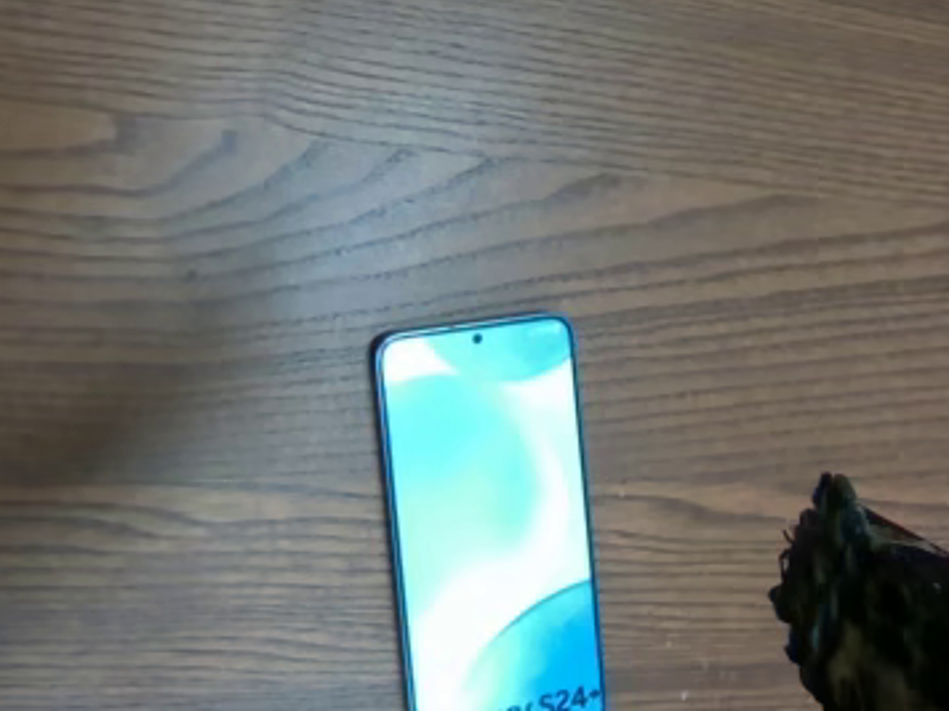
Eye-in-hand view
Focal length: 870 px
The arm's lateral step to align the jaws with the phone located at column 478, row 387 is 3.1 cm to the right.
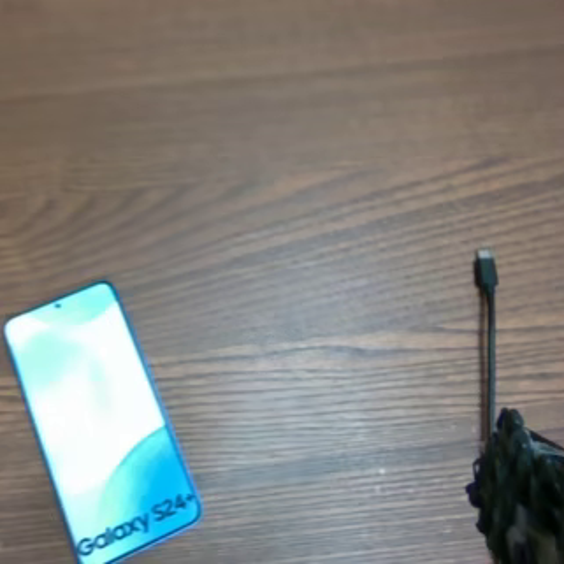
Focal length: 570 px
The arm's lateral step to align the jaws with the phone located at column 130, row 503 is 5.0 cm to the left.
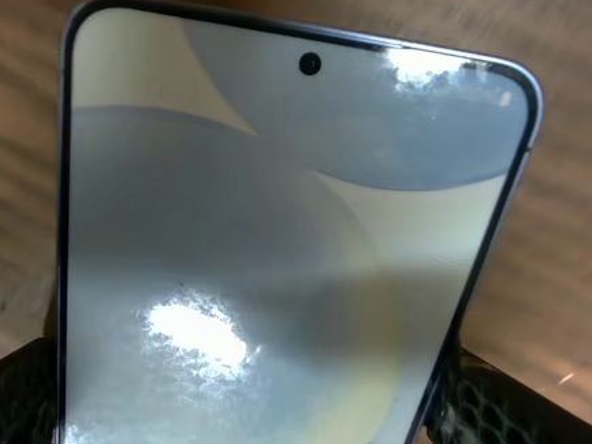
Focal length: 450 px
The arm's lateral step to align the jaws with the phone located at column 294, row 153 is 0.8 cm to the right.
